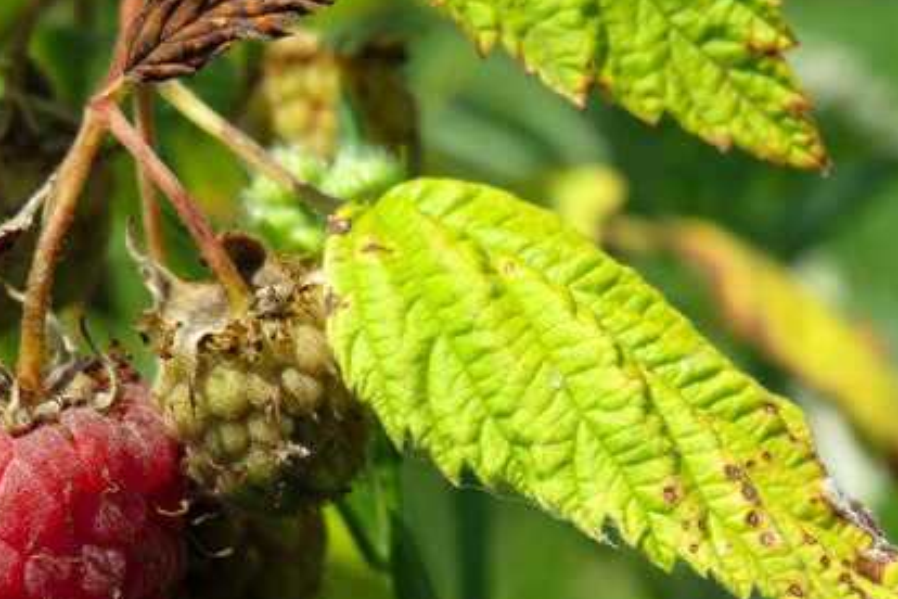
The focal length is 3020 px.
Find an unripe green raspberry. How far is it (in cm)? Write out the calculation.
Pixel: (257, 389)
Opposite edges: (224, 239), (306, 508)
Size in the image = sqrt((306 - 224)**2 + (508 - 239)**2) = 281 px
Physical size ~ 1.5 cm
Depth = focal length * physical size / size in the image = 3020 * 1.5 / 281 = 16.1 cm
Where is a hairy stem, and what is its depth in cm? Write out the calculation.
Pixel: (50, 252)
Opposite edges: (20, 393), (90, 109)
Size in the image = sqrt((90 - 20)**2 + (393 - 109)**2) = 292 px
Physical size ~ 1.6 cm
Depth = focal length * physical size / size in the image = 3020 * 1.6 / 292 = 16.5 cm
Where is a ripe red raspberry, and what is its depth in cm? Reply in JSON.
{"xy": [18, 561], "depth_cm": 16.3}
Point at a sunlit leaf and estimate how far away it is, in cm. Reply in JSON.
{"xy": [606, 409], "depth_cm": 15.7}
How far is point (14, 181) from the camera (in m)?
0.194
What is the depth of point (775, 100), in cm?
16.8
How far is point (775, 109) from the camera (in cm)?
16.8
